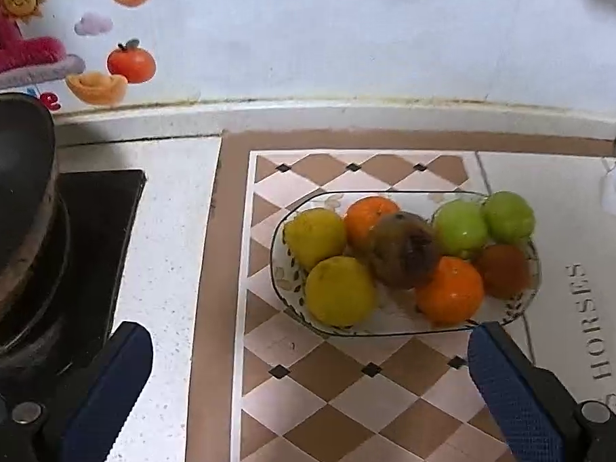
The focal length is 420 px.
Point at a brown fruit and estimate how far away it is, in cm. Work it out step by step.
Position in the image: (400, 249)
Edge pixels: (387, 215), (416, 285)
Apparent size = √((416 - 387)² + (285 - 215)²) = 76 px
Physical size ≈ 6.2 cm
Distance = focal length × physical size / apparent size = 420 × 6.2 / 76 = 34.3 cm
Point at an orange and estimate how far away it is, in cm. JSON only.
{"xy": [449, 298], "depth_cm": 34.3}
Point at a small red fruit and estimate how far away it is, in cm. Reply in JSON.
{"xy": [129, 63], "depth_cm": 44.5}
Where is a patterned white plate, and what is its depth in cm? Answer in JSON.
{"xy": [397, 313], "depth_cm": 38.0}
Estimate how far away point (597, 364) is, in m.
0.344
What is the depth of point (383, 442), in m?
0.318
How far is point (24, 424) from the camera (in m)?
0.062
